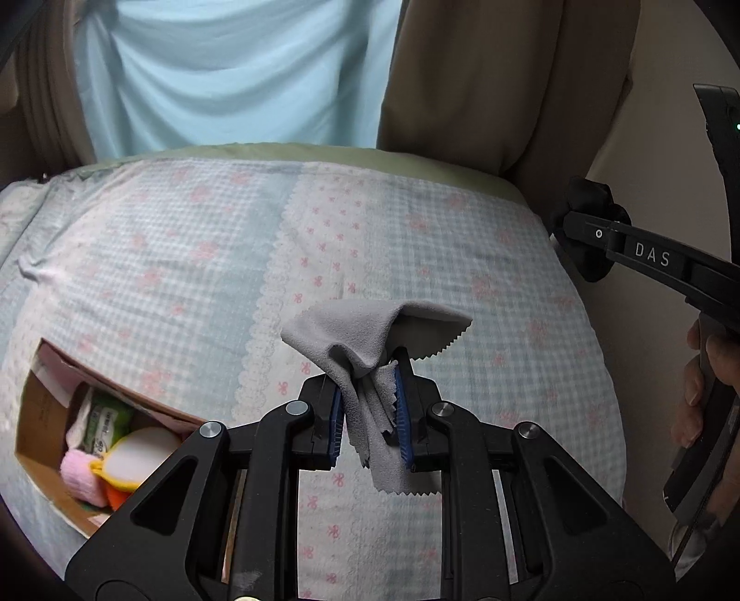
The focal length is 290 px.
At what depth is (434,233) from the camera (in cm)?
47.3

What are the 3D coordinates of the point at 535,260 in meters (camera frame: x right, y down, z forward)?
(0.307, -0.041, 0.463)

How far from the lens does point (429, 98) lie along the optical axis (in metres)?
0.542

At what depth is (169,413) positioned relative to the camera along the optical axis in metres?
0.175

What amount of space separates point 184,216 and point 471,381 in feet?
1.771

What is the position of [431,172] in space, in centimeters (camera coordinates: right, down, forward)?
(14.0, -25.1, 60.3)

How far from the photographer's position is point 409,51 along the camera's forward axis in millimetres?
459

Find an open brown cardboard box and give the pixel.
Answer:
(42, 417)

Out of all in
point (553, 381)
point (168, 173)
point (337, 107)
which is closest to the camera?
point (553, 381)

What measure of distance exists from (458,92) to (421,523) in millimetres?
751

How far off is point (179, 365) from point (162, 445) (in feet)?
0.372

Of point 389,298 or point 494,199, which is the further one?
point 494,199

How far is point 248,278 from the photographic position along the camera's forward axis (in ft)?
1.231

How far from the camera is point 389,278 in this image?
0.403 metres

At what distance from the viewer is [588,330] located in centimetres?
37.3

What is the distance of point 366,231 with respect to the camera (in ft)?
1.492

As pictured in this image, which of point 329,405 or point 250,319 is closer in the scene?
point 329,405

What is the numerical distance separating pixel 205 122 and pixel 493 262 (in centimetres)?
97.6
